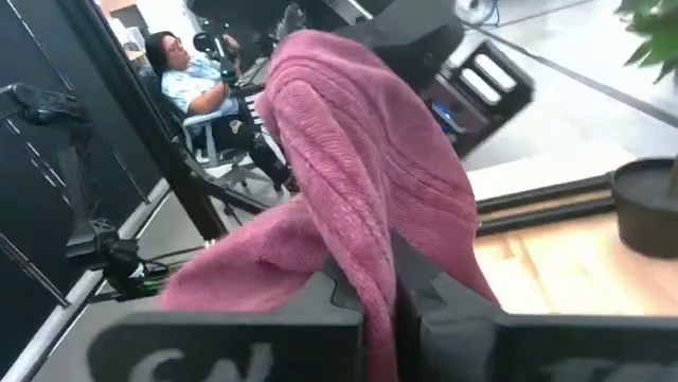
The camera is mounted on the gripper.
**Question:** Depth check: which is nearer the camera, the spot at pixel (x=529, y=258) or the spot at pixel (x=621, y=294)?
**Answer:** The spot at pixel (x=621, y=294)

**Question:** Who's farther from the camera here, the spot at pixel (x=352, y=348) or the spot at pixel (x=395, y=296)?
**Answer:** The spot at pixel (x=395, y=296)

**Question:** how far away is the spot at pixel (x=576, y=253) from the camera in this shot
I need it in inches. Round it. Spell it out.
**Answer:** Twenty inches

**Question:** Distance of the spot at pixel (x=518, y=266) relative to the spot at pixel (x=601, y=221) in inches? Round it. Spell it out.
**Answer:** Six inches

